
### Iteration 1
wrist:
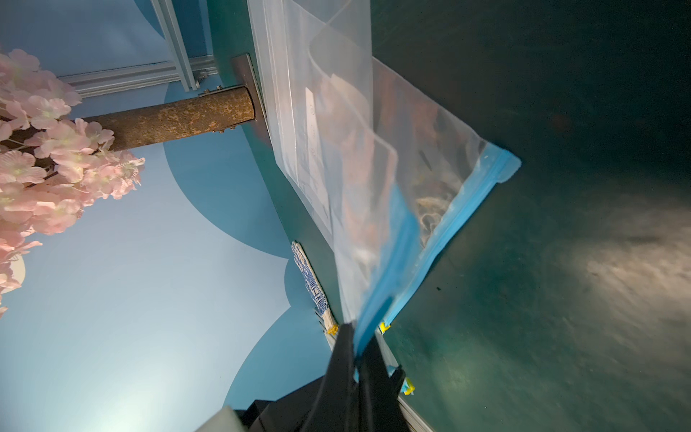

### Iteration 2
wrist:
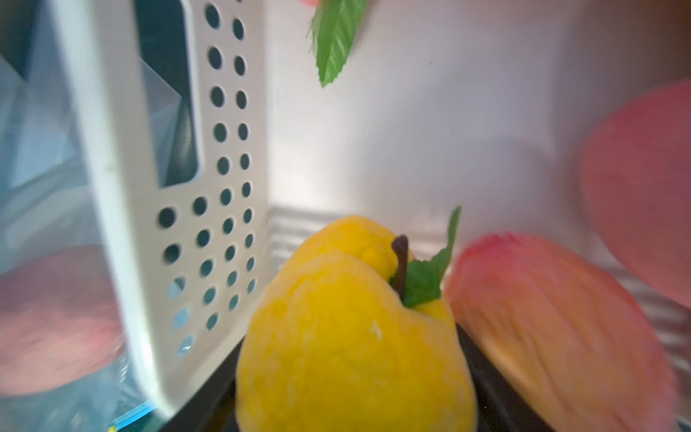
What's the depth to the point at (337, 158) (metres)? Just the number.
0.137

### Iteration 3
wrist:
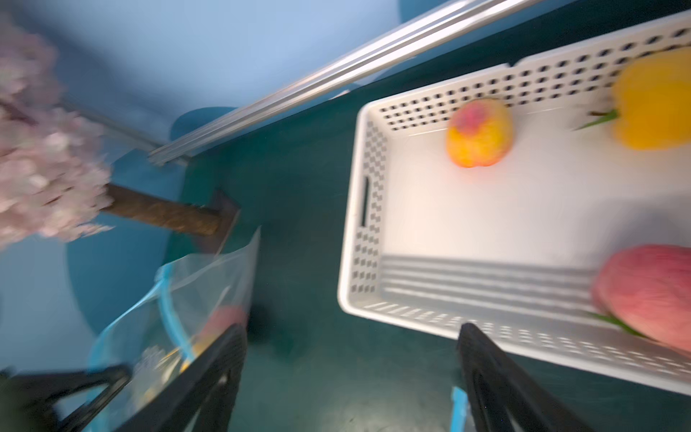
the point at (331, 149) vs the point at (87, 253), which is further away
point at (87, 253)
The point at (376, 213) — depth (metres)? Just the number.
0.343
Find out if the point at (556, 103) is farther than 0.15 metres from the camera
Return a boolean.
true
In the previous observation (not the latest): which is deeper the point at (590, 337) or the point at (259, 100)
point at (259, 100)

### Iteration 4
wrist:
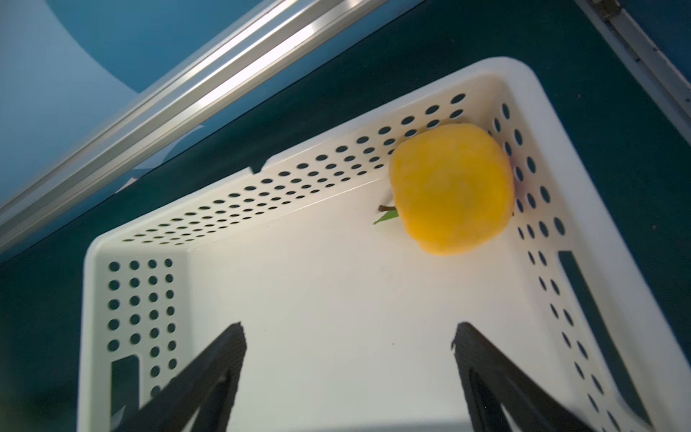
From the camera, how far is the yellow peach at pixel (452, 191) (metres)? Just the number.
0.132
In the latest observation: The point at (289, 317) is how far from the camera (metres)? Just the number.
0.220
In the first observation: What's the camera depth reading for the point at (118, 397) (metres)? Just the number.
0.592
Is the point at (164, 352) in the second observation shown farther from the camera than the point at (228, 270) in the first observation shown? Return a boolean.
false
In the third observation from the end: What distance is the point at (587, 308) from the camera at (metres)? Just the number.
0.075
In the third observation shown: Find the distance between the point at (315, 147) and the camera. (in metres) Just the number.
0.493
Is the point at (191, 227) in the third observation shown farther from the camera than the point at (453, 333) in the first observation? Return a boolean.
true
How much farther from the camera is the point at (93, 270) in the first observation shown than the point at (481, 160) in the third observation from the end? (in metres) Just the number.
0.468
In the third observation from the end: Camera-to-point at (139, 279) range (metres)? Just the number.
0.090
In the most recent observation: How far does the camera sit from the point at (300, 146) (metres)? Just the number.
0.154
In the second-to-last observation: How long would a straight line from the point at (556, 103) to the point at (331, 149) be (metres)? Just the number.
0.327
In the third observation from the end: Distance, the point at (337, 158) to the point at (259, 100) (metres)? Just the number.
0.052
